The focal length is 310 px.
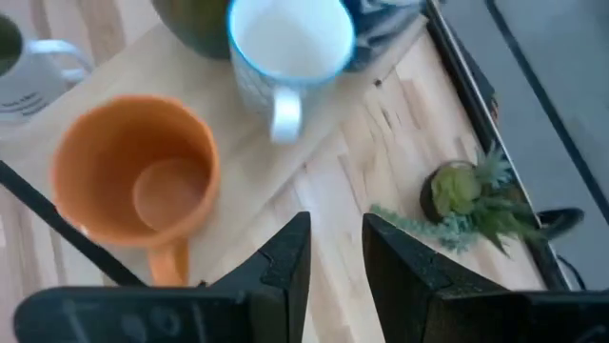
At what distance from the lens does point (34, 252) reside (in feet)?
1.164

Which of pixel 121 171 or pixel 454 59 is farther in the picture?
pixel 454 59

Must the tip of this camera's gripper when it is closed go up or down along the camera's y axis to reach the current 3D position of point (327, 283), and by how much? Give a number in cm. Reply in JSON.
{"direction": "down", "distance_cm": 12.5}

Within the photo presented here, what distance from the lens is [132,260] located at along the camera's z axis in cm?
25.4

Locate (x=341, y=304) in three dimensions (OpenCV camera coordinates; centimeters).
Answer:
(4.5, 16.9, 39.9)

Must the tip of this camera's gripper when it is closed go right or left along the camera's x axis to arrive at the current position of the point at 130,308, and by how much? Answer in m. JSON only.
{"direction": "left", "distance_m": 0.031}

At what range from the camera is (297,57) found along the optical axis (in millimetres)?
200

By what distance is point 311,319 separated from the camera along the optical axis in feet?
1.271

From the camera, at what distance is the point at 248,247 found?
0.401m

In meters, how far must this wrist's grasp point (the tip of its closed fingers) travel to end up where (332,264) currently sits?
0.322

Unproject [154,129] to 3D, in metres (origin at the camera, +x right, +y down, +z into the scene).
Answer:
(-0.107, -0.031, 0.217)

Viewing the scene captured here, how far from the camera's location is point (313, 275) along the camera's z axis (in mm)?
404

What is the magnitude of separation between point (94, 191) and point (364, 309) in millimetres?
339

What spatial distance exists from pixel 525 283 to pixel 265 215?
39.4 cm

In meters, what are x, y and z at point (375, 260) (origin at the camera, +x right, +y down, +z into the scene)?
(0.020, 0.025, 0.088)

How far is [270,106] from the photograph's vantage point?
0.245 meters

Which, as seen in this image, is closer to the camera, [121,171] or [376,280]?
[376,280]

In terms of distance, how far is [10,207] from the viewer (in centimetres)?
36.5

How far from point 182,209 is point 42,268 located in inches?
9.32

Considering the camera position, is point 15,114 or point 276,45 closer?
point 276,45

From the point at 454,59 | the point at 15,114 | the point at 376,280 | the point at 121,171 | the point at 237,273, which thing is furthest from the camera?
the point at 454,59

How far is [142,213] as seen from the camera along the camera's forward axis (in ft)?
0.818

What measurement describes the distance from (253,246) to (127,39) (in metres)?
0.351

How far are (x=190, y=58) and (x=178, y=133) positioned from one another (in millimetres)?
119

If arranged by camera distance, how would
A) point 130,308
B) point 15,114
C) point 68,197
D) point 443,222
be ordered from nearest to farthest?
1. point 130,308
2. point 68,197
3. point 15,114
4. point 443,222

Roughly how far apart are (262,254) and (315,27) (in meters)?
0.180

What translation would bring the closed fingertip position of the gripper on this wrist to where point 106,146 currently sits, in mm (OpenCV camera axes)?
(-143, -37, 94)
